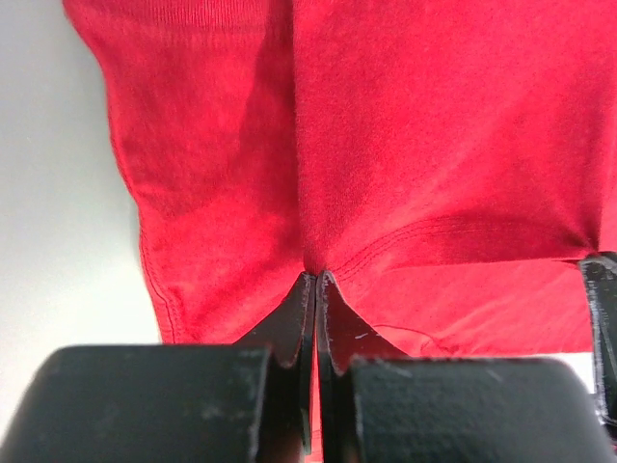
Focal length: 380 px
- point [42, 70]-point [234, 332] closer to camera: point [42, 70]
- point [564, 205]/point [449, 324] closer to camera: point [564, 205]
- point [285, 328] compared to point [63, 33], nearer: point [285, 328]
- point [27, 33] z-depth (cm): 11
